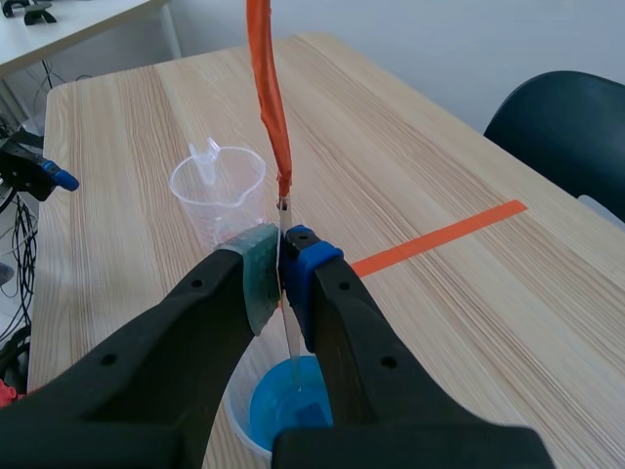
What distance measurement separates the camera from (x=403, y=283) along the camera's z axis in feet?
1.248

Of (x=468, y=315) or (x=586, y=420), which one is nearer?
(x=586, y=420)

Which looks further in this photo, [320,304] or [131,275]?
[131,275]

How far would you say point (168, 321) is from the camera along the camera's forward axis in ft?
0.241

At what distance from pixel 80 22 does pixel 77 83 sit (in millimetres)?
404

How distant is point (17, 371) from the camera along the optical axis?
22.82 inches

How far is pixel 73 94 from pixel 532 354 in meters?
0.837

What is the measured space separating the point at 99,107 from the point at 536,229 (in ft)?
2.335

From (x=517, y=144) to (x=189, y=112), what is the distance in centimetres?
52.8

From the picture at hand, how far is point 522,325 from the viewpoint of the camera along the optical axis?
34.3 centimetres

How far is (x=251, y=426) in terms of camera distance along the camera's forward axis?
0.262 meters

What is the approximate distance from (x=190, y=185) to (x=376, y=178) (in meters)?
0.231

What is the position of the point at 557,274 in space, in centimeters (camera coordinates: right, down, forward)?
(23.9, 4.2, 38.0)

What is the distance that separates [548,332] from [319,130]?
0.403 meters

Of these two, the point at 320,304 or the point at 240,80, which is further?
the point at 240,80

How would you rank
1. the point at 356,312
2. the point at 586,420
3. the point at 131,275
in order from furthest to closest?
the point at 131,275
the point at 586,420
the point at 356,312

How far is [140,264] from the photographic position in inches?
16.28

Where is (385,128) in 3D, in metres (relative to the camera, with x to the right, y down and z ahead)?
(0.101, -0.158, 0.580)

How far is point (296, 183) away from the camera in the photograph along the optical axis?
49.8 centimetres

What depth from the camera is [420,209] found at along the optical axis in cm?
45.3

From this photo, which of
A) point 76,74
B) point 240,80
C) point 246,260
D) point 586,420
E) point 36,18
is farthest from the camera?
point 76,74

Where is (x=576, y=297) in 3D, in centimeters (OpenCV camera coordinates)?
(24.6, 6.2, 35.9)

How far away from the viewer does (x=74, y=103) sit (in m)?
0.686
